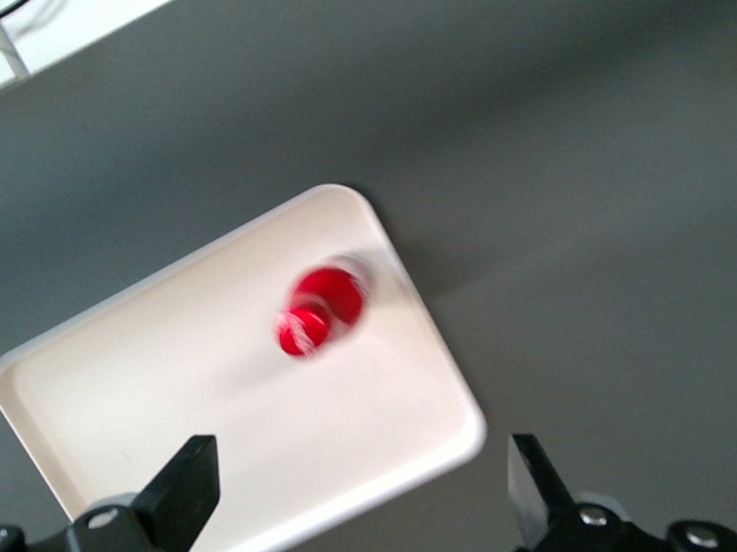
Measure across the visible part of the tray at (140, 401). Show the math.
Real span: about 37.5 cm
Opposite edges: (59, 502), (424, 306)
Span in the image = sqrt((424 - 59)^2 + (502 - 306)^2) = 414 px
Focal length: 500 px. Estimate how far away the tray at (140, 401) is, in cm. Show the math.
Depth = focal length * real span / span in the image = 500 * 37.5 / 414 = 45.3 cm
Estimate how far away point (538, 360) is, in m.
0.43
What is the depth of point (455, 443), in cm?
43.7
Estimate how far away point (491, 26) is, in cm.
40.1
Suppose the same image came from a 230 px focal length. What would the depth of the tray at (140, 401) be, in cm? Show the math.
Depth = focal length * real span / span in the image = 230 * 37.5 / 414 = 20.8 cm
